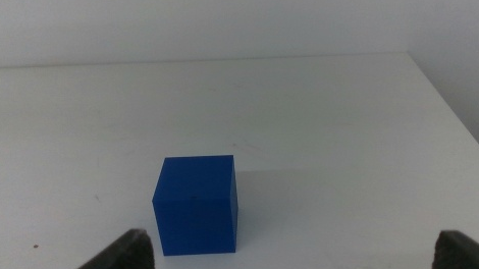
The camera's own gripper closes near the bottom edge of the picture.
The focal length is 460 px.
fingertips to the blue cube under 40 cm?
yes
